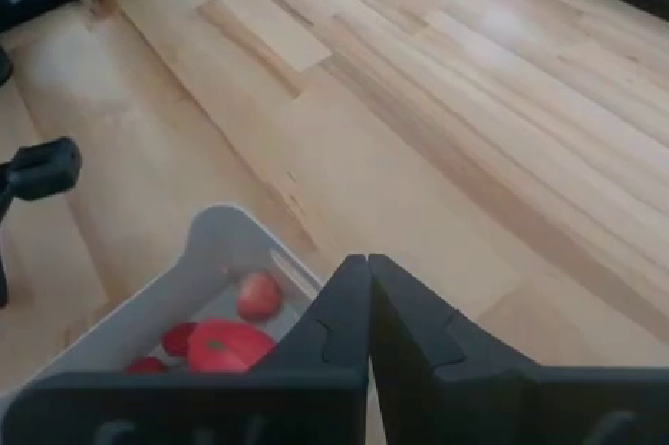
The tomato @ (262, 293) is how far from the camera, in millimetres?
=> 292 millimetres
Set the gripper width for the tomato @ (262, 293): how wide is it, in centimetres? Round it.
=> 3 centimetres
